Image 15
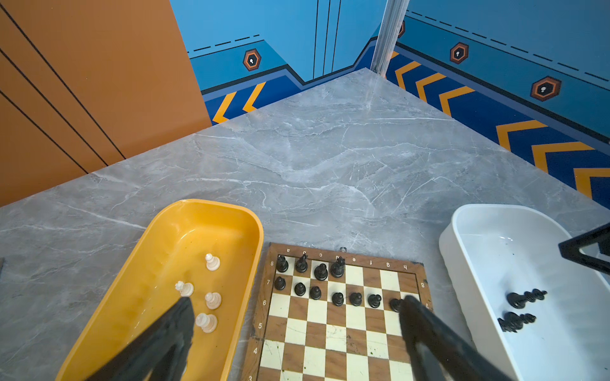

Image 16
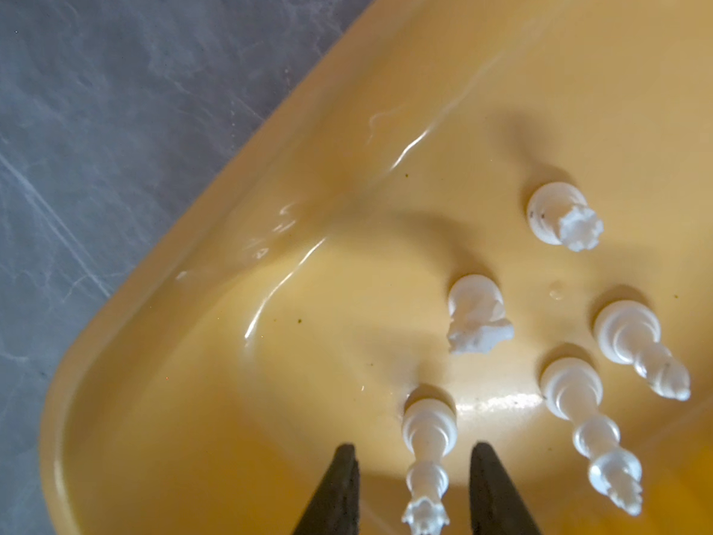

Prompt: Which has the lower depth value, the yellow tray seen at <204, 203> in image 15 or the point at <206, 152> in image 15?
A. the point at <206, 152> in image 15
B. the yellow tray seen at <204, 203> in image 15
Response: B

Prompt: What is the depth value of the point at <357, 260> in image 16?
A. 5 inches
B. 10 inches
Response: A

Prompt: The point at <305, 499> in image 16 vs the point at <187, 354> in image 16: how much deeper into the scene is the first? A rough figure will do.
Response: 1 inch.

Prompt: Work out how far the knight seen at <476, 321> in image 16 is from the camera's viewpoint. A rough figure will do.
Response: 4 inches.

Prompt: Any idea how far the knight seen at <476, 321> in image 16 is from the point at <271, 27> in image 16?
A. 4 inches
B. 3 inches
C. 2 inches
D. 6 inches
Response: A

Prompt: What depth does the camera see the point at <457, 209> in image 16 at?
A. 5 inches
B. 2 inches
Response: A

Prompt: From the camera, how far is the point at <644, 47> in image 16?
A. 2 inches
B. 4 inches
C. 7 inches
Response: B

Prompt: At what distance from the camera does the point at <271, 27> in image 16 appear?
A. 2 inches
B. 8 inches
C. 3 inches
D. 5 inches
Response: D

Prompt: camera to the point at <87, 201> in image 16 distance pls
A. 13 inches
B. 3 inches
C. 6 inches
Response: C

